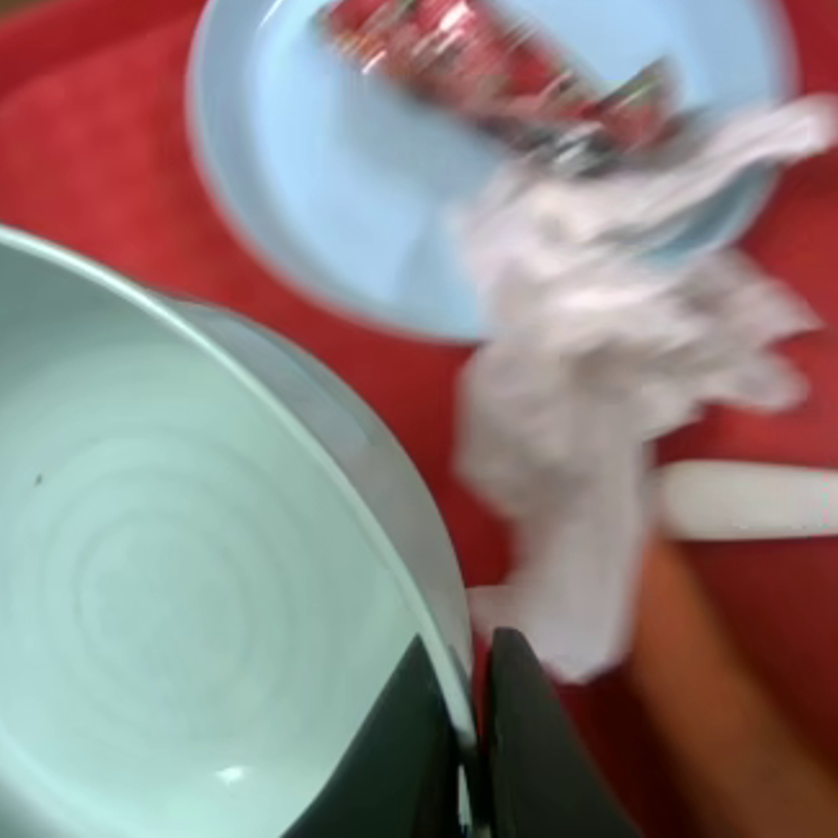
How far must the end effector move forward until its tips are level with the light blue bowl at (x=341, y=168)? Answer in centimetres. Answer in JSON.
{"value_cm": 19.8}
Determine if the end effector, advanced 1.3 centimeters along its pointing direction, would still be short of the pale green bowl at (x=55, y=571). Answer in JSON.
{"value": true}
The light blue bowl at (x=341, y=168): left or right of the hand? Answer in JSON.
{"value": "left"}
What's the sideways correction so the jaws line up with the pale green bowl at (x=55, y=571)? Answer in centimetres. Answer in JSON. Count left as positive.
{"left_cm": 6.3}
